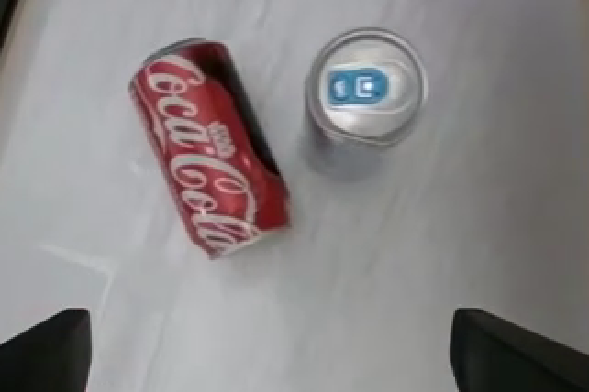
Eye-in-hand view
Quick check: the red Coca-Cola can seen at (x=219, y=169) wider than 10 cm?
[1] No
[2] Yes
[1] No

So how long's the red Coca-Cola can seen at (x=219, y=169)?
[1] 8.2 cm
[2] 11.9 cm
[2] 11.9 cm

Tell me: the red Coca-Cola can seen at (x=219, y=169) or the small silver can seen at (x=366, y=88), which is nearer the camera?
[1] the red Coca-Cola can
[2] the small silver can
[2] the small silver can

